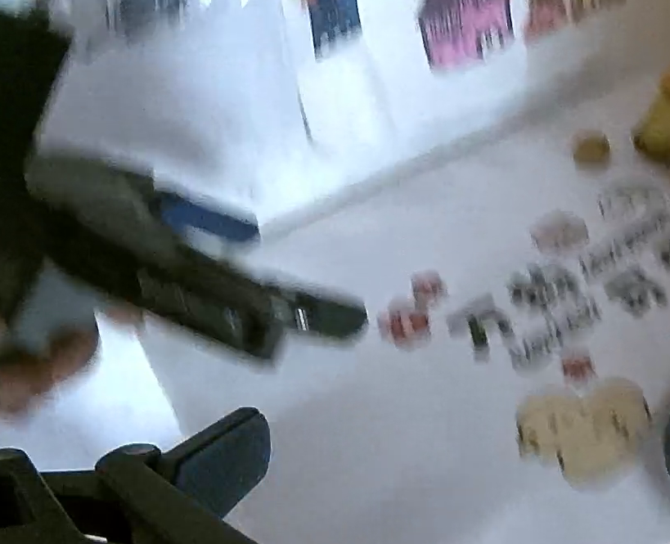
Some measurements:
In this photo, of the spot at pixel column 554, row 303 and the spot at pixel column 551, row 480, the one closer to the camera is the spot at pixel column 551, row 480.
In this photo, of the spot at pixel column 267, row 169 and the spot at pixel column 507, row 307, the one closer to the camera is the spot at pixel column 507, row 307.
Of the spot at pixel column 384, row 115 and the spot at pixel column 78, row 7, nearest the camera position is the spot at pixel column 78, row 7.
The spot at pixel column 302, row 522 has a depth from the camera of 29.9 centimetres.
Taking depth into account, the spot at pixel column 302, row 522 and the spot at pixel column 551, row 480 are 13.0 centimetres apart.
